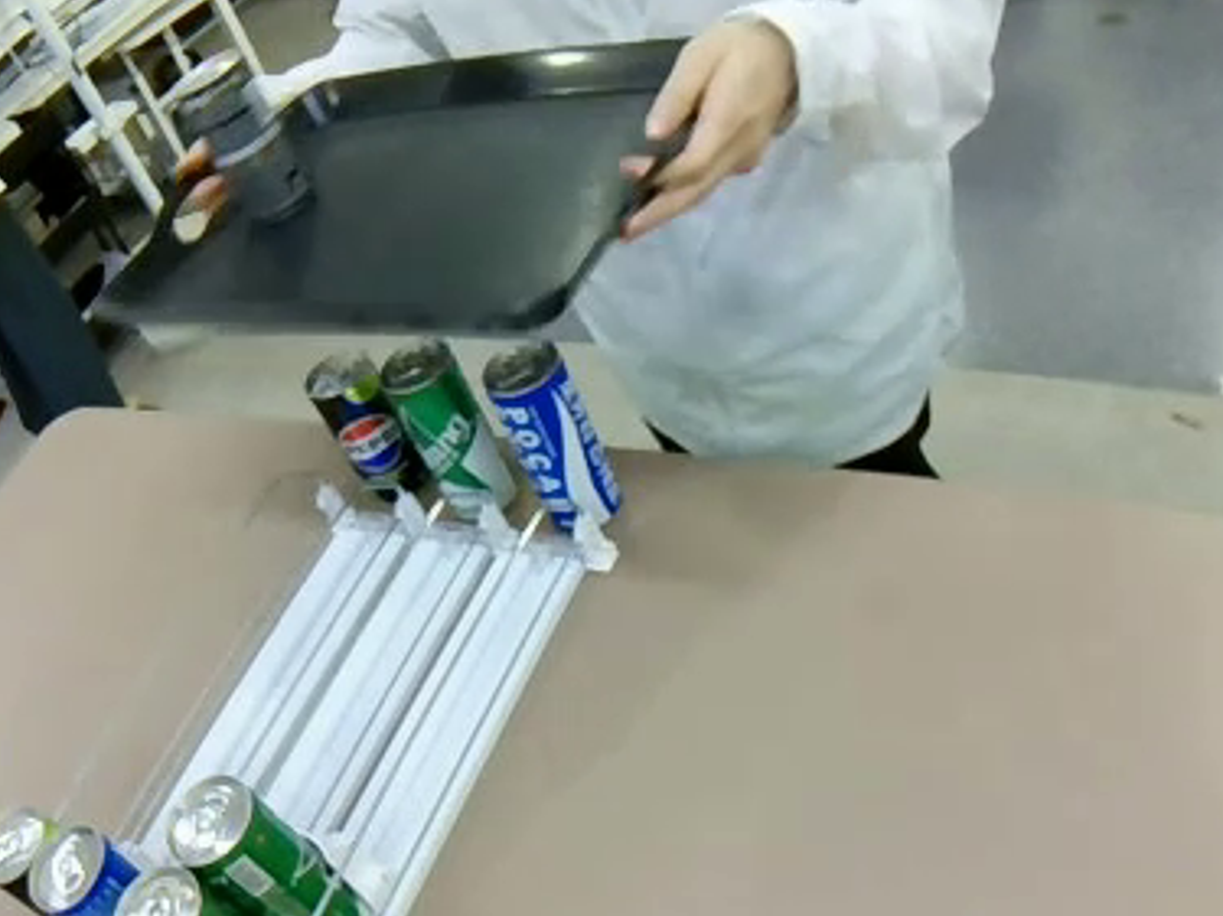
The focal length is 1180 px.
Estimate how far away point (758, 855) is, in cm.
61.2
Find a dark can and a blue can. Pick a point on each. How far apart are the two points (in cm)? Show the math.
Dark can: pixel (344, 389), depth ≈ 78.3 cm
Blue can: pixel (83, 875), depth ≈ 54.5 cm
Difference in the image plane ≈ 29.7 cm
Depth difference = 78.3 − 54.5 = 23.8 cm
Straight-line distance = √(difference in the image plane² + depth difference²) = √(29.7² + 23.8²) = 38.1 cm
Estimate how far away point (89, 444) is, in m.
1.08
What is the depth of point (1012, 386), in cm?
205.9
